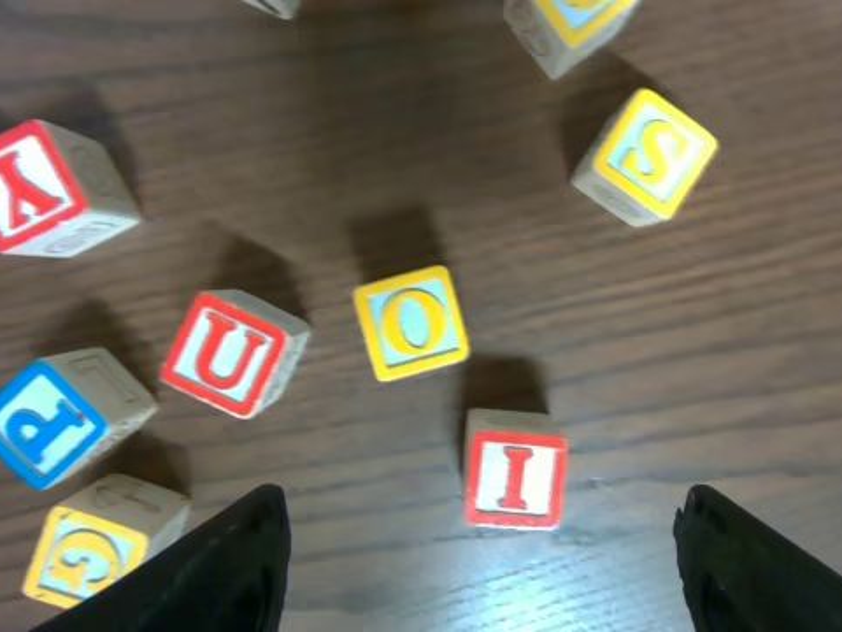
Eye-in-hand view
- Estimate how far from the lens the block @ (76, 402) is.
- 0.17 m.
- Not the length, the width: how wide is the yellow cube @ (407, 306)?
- 0.03 m.
